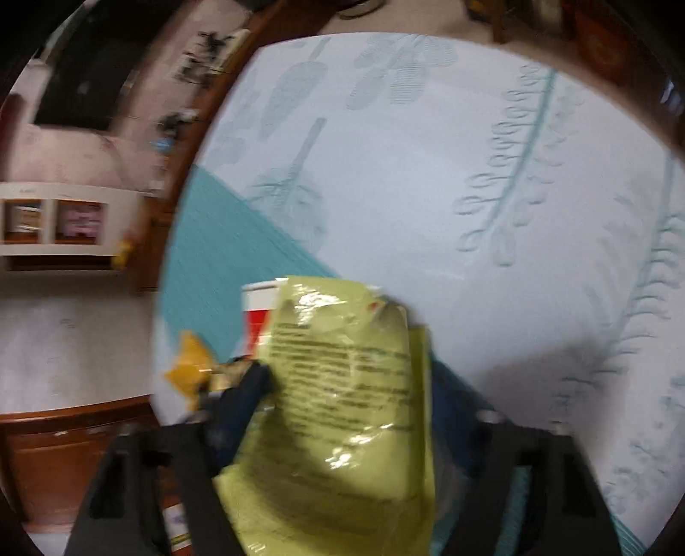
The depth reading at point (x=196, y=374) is 21.4 cm.
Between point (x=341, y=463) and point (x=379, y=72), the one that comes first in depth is point (x=341, y=463).
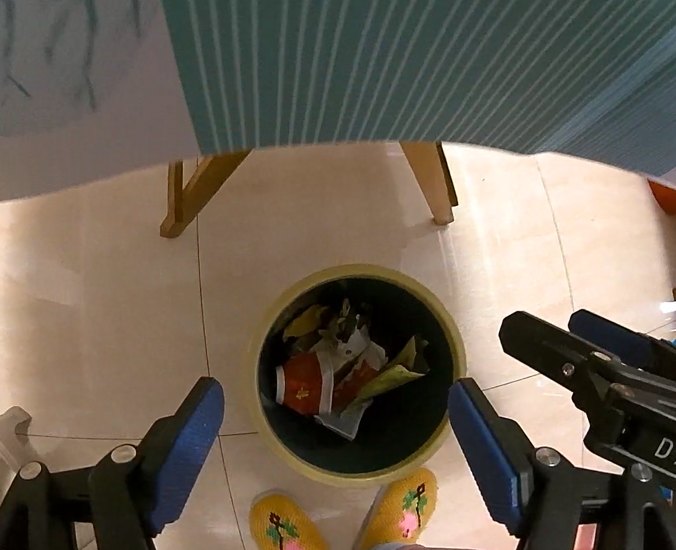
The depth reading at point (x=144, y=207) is 56.7 cm.
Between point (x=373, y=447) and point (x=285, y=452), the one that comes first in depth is point (x=285, y=452).
